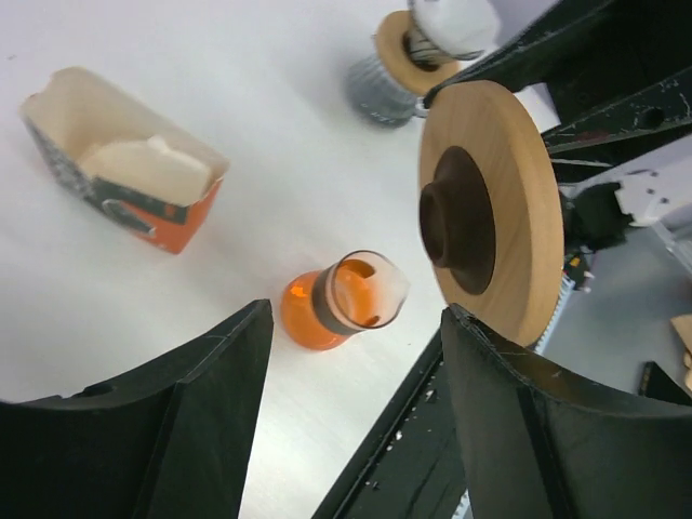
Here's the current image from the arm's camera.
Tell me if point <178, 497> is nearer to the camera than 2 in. no
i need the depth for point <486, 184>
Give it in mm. It's 162 mm away.
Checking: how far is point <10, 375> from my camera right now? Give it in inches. Point <10, 375> sits about 13.8 in away.
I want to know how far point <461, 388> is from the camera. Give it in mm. Close to 120 mm.
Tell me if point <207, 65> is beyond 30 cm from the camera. yes
